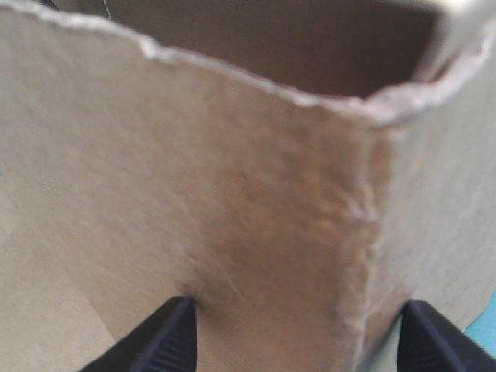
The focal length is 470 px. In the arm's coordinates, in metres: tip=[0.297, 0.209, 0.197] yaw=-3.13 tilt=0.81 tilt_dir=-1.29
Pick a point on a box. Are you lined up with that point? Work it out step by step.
Box: pixel (225, 239)
Spot straight below the gripper: (297, 332)
Offset right in the picture ≈ -0.005 m
Offset up in the picture ≈ 0.013 m
Picture right, in the arm's axes = (cos(yaw), sin(yaw)) = (cos(-3.13), sin(-3.13)) = (-1.000, -0.012)
Picture up, in the arm's axes = (-sin(yaw), cos(yaw)) = (0.012, -1.000)
Move = offset right * picture right + offset up * picture up = -0.005 * (-1.000, -0.012) + 0.013 * (0.012, -1.000) = (0.005, -0.013) m
Target = tip + move = (0.297, 0.209) + (0.005, -0.013) = (0.302, 0.196) m
Length of the move = sqrt(0.005^2 + (-0.013)^2) = 0.014 m
Lined up (within 0.02 m)? 0.014 < 0.02, so yes
